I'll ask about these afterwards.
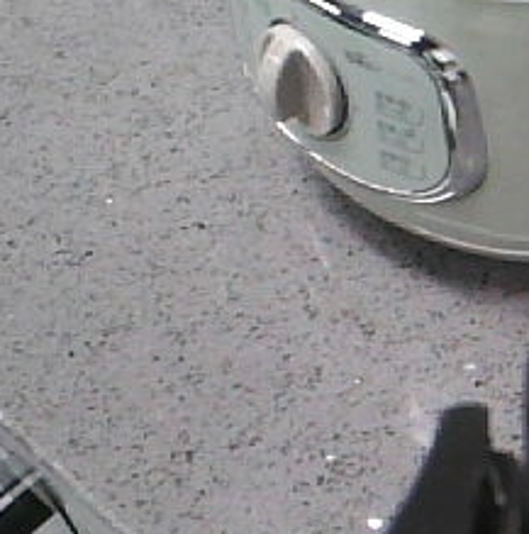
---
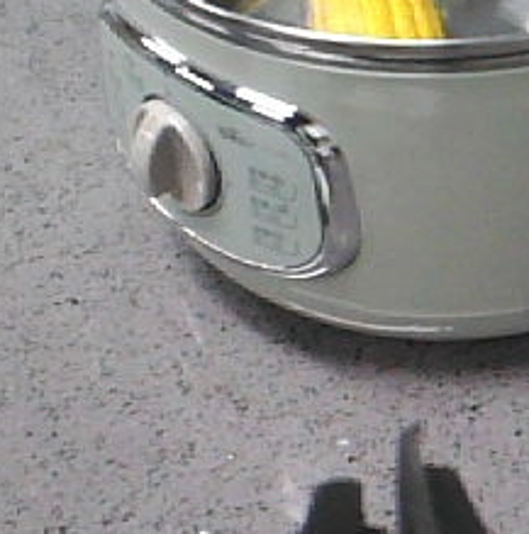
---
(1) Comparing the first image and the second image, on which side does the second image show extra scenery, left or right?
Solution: right
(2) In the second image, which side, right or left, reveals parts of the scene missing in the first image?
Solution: right
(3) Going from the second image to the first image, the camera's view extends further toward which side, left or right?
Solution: left
